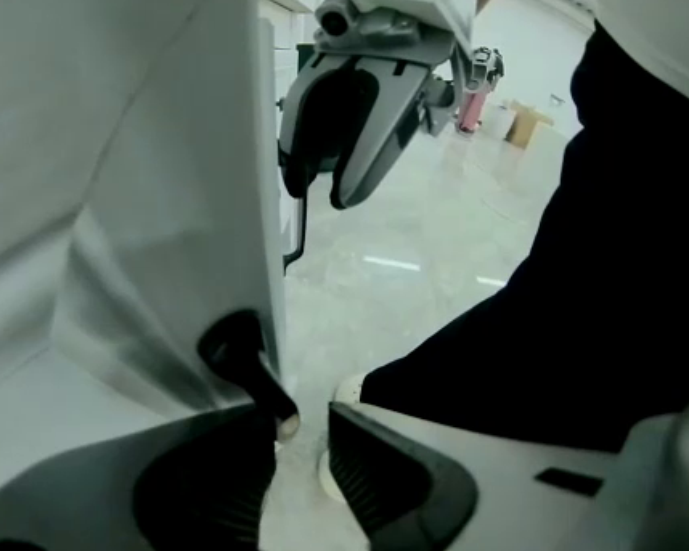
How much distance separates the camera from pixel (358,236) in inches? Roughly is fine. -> 42
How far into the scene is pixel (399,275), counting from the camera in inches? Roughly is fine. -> 37
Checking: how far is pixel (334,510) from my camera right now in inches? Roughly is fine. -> 16
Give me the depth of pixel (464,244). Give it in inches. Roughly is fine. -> 46
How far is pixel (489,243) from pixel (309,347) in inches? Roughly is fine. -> 44
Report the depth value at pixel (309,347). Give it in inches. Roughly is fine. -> 27
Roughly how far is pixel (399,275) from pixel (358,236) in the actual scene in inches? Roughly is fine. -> 10
